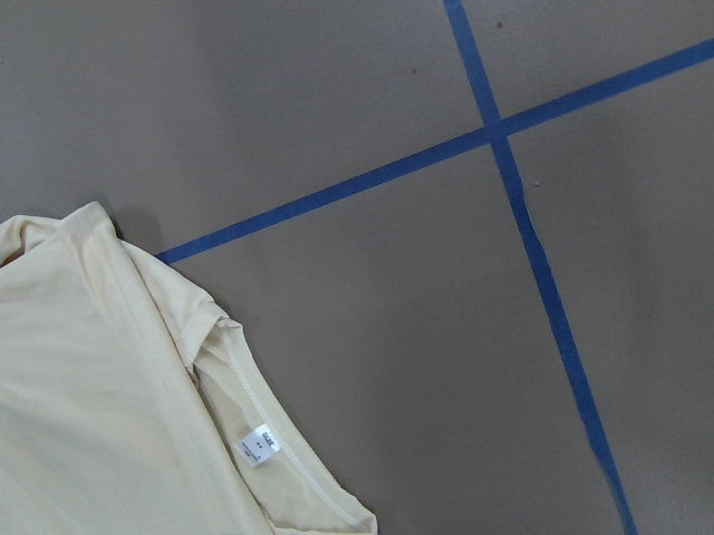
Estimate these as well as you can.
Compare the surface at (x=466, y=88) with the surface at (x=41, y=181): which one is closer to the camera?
the surface at (x=466, y=88)
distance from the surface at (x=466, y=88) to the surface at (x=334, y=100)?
82 mm
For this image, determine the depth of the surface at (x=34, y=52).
381 mm
